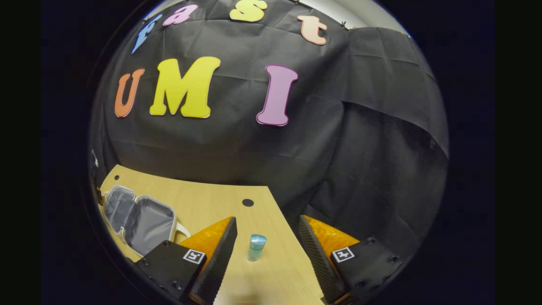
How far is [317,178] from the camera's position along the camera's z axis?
3.075ft

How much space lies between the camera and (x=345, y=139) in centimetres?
84.5

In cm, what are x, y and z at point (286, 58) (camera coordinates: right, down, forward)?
(8.0, -51.2, 61.6)

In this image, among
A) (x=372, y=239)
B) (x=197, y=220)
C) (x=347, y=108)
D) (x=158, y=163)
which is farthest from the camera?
(x=347, y=108)

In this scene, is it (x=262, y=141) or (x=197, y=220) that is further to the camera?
(x=262, y=141)

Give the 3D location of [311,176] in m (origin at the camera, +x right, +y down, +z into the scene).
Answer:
(0.248, 0.160, 0.919)

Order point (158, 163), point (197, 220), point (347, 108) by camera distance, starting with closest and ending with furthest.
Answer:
point (197, 220), point (158, 163), point (347, 108)

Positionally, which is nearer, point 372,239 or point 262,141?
point 372,239

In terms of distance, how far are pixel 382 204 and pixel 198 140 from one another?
0.981 metres

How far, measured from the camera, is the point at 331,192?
89.4 cm

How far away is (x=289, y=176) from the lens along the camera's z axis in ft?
2.837

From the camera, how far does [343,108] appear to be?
832 millimetres

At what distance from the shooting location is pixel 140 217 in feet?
1.113

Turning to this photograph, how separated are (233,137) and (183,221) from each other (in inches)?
17.76

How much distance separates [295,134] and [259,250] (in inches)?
24.64

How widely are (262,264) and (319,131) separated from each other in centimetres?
77.2

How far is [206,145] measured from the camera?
0.658 metres

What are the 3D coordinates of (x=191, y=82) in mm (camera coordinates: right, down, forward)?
(-333, -352, 544)

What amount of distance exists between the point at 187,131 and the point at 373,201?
1.005 meters

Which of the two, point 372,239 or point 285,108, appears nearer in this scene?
point 372,239

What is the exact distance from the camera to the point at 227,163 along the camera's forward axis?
72.5 cm

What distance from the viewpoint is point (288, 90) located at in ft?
2.203

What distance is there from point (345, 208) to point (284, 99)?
2.502ft
